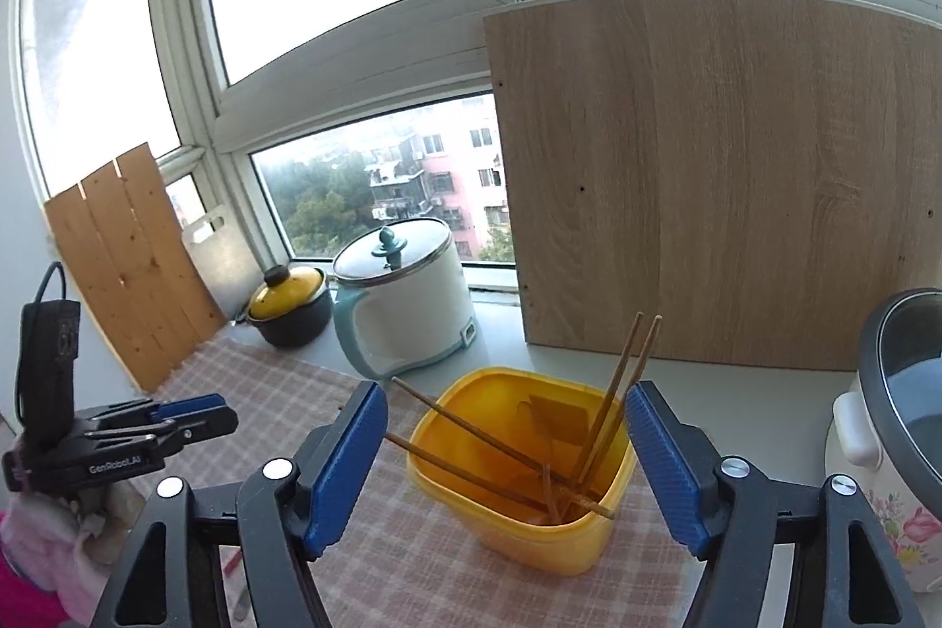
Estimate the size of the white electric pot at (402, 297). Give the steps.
Physical size ≈ 18.6 cm
Opposite edges: (377, 230), (420, 365)
Size in the image = √((420 − 377)² + (365 − 230)²) = 142 px
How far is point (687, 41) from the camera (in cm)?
31.1
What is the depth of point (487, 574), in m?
0.284
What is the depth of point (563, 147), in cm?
41.2
